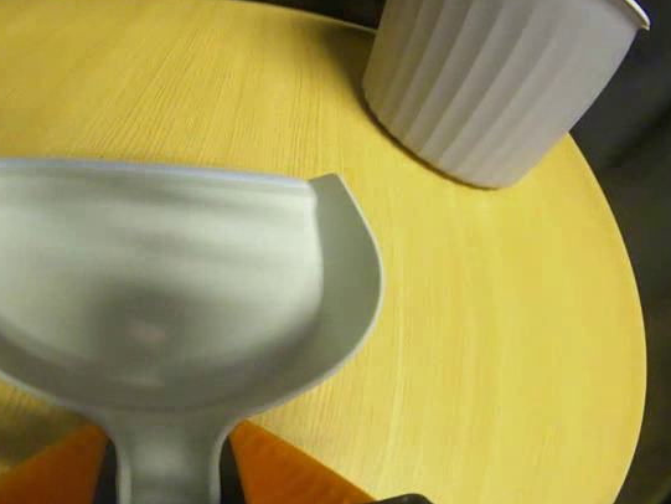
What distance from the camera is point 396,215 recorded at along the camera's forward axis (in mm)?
229

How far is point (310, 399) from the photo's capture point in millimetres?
160

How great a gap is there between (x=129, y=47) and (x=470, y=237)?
0.284 metres

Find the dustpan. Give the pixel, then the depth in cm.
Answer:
(146,286), 15.5 cm

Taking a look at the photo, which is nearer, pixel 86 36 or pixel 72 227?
pixel 72 227

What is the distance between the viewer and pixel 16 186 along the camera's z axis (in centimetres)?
14.2

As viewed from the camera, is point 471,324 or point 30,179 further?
point 471,324

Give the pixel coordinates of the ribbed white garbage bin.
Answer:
(488, 51)

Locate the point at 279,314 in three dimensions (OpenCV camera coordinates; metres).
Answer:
(-0.024, 0.031, 0.172)

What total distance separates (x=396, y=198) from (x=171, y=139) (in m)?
0.136

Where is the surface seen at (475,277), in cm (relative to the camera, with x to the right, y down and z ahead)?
(8.6, 1.6, 22.9)

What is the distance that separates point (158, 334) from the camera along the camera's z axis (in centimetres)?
14.8

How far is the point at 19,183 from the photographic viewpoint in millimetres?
143

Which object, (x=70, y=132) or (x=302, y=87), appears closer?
(x=70, y=132)

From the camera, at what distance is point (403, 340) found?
19.0 cm

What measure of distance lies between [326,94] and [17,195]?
0.709 ft

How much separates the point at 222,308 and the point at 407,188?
0.143 meters

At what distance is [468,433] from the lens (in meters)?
0.181

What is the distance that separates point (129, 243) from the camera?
0.522ft
